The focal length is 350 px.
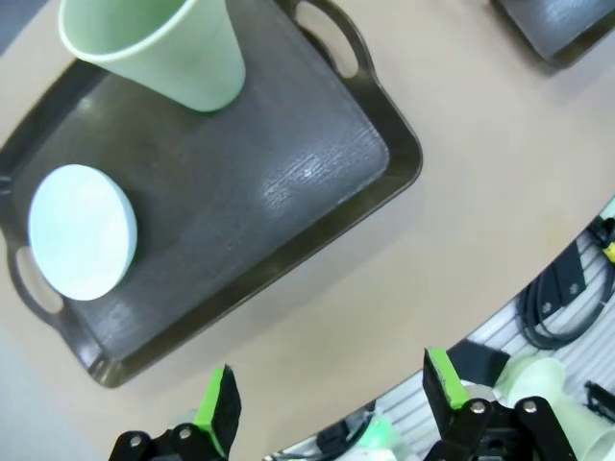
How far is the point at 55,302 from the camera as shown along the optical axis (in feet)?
0.913

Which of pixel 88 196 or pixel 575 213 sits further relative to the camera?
pixel 575 213

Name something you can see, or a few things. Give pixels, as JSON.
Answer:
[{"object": "blue bowl", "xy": [82, 231]}]

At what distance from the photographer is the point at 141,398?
30.5 centimetres

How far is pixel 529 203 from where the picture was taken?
0.324 m

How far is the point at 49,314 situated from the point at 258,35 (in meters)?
0.331

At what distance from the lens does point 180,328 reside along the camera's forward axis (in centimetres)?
28.8

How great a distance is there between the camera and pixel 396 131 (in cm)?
28.1

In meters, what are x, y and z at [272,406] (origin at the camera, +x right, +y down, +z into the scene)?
(-0.031, 0.169, 0.321)

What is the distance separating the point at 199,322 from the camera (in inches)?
11.36

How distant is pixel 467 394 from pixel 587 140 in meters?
0.424

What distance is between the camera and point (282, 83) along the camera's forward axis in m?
0.272

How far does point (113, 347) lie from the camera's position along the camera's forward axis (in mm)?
287

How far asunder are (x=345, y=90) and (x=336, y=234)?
0.405 ft

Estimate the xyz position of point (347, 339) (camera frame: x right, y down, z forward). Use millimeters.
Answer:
(42, 96, 319)

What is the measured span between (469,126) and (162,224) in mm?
299
